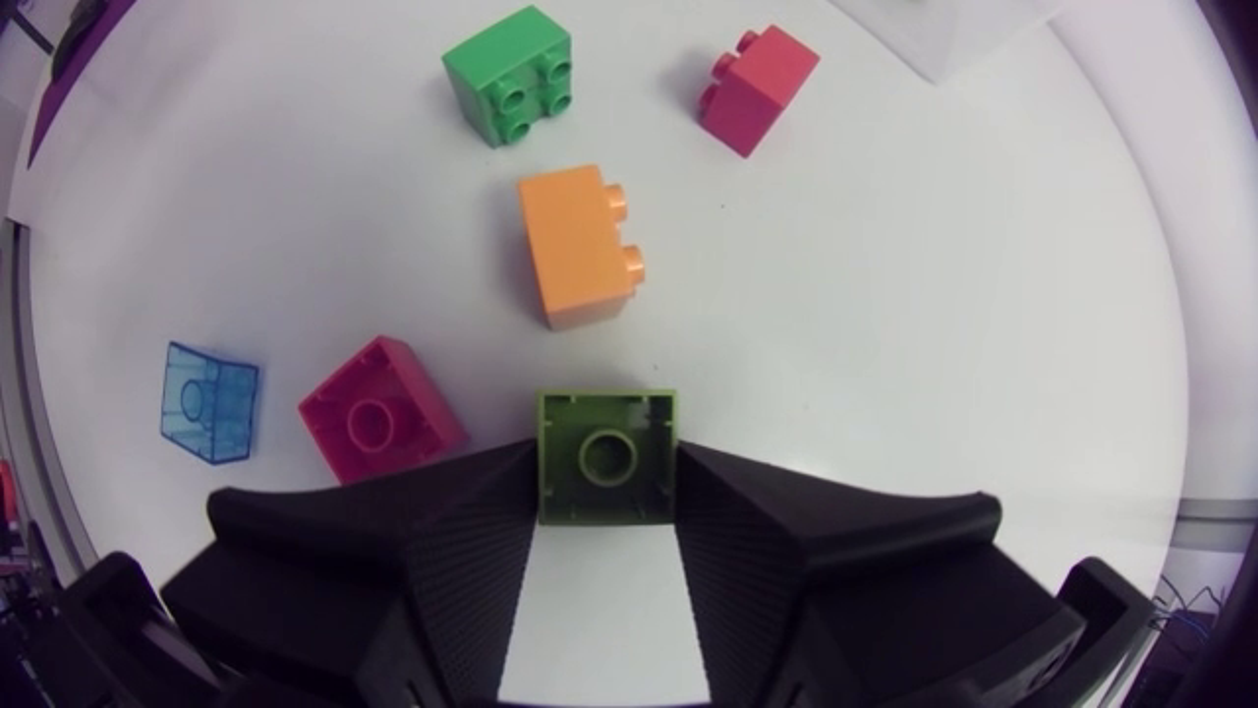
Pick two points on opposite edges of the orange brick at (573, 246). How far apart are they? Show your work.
Physical size ≈ 1.9 cm
Edge pixels: (532, 255), (620, 236)
Size in the image = √((620 - 532)² + (255 - 236)²) = 90 px
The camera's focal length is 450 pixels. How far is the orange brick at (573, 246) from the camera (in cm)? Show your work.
Distance from the camera = focal length × physical size / size in the image = 450 × 1.9 / 90 = 9.5 cm
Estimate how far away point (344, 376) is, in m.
0.10
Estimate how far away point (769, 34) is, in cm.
10.9
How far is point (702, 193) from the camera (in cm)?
13.2
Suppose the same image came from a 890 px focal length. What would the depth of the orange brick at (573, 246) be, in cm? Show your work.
Distance from the camera = focal length × physical size / size in the image = 890 × 1.9 / 90 = 18.8 cm
